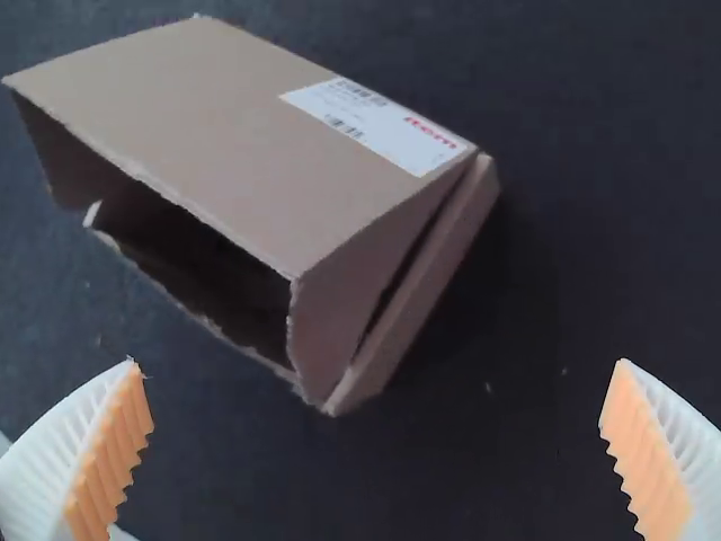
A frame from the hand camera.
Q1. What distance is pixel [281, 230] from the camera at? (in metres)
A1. ~0.177 m

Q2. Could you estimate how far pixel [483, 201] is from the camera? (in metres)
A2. ~0.294 m

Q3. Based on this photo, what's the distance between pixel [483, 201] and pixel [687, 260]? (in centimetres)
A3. ~12.8 cm

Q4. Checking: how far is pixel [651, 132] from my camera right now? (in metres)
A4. ~0.314 m

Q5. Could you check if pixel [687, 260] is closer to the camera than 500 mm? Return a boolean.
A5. true

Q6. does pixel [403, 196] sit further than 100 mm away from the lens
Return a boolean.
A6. true

